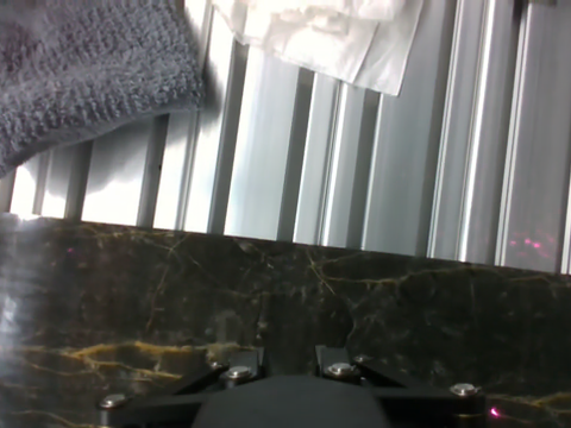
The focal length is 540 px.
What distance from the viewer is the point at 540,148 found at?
31.0cm

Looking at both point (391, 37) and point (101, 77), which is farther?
point (391, 37)

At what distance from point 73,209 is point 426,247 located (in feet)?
0.659

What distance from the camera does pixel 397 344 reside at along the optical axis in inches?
11.89

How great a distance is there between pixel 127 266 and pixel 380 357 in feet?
0.492

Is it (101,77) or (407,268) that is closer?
(101,77)

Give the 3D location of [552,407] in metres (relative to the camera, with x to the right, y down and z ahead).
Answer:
(0.150, 0.108, 0.300)

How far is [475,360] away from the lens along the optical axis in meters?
0.302

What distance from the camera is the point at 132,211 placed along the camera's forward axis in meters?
0.306

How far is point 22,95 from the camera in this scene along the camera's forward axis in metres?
0.256

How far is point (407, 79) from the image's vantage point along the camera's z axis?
0.311m

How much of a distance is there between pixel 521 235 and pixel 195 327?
0.632ft

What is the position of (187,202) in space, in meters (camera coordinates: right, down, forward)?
(-0.056, -0.006, 0.306)

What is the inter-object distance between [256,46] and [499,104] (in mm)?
145

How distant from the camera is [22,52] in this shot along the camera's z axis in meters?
0.282

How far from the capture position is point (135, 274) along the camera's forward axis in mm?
303

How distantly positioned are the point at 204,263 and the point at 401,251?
0.369 ft

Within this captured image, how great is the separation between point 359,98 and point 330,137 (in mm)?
29

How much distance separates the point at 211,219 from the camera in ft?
1.004

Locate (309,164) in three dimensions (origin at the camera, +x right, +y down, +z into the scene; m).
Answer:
(0.014, -0.028, 0.308)
